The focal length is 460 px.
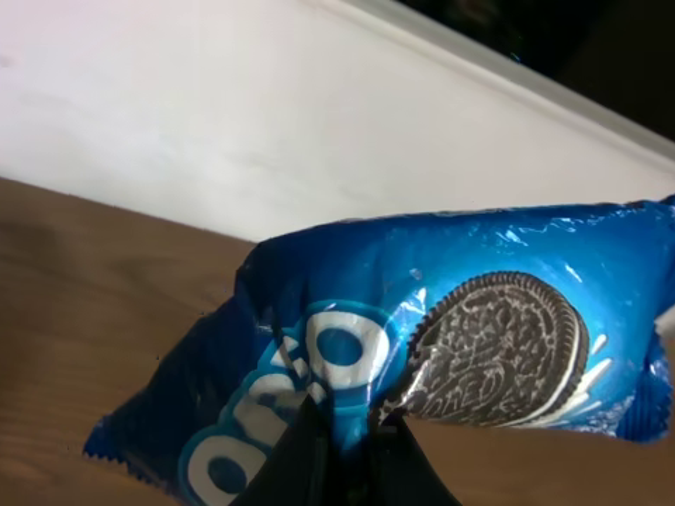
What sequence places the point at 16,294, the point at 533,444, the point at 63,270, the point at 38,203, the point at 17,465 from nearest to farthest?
the point at 17,465 < the point at 16,294 < the point at 63,270 < the point at 38,203 < the point at 533,444

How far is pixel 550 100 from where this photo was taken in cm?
56.2

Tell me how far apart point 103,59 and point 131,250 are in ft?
0.77

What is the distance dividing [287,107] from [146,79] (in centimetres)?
15.7

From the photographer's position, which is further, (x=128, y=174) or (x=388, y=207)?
(x=388, y=207)

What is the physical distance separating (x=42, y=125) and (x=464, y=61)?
497 millimetres

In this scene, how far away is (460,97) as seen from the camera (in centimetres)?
54.2

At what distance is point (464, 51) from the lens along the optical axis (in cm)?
52.5

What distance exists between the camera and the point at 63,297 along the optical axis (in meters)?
0.52

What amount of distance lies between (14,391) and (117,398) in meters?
0.09

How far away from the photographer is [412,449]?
0.226 feet

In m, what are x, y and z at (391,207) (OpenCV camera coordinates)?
(0.078, -0.066, 0.656)

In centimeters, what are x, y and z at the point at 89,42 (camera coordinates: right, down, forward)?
(-25.8, -21.9, 47.4)

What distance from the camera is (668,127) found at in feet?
2.67

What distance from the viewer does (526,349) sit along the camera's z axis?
89mm

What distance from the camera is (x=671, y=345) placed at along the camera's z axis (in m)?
1.00

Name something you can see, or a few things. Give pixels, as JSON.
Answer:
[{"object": "packet", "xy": [453, 350]}]
